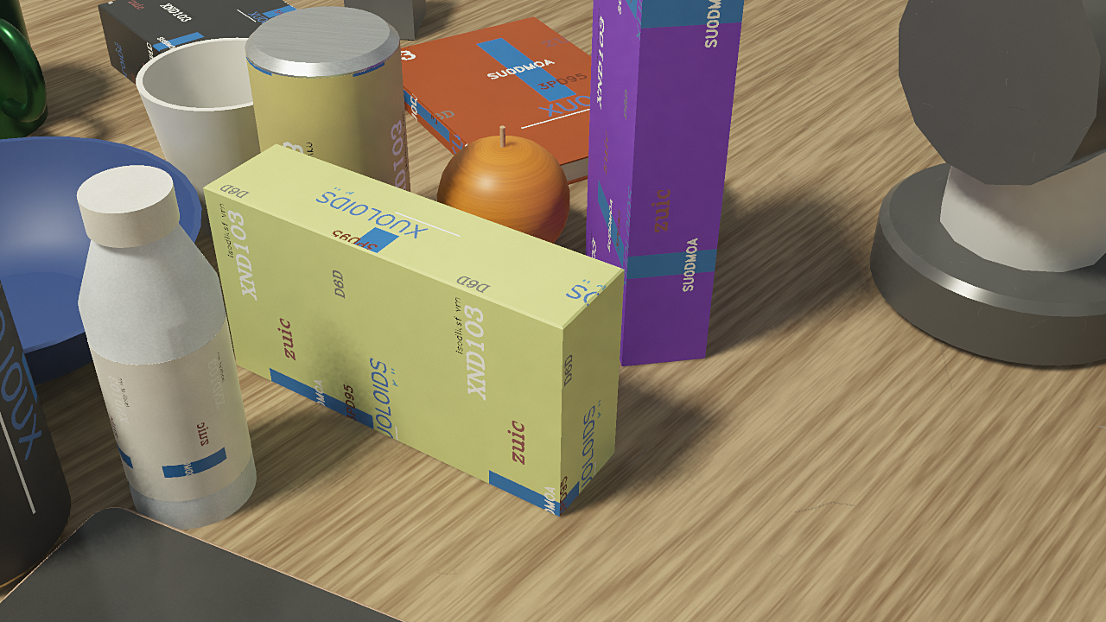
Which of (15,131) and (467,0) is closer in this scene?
(15,131)

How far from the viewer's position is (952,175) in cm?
55.1

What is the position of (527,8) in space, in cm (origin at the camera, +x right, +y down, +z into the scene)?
(-1.8, -21.2, 84.7)

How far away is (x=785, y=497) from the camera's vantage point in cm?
47.2

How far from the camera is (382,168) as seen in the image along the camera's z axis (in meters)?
0.535

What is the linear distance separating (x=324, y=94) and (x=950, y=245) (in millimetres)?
286

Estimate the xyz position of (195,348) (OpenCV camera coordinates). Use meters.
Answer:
(-0.122, 0.013, 0.413)

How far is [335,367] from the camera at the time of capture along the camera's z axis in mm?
492

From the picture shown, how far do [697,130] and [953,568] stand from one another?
18.9cm

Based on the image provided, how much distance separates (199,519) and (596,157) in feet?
0.759

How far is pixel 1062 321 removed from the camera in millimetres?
517

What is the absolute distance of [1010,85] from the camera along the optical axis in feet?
1.573

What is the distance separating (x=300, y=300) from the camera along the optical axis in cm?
48.1

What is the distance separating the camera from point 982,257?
543mm

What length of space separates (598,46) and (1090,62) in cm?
19.4

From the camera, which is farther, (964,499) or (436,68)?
(436,68)

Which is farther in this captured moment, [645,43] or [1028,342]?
[1028,342]
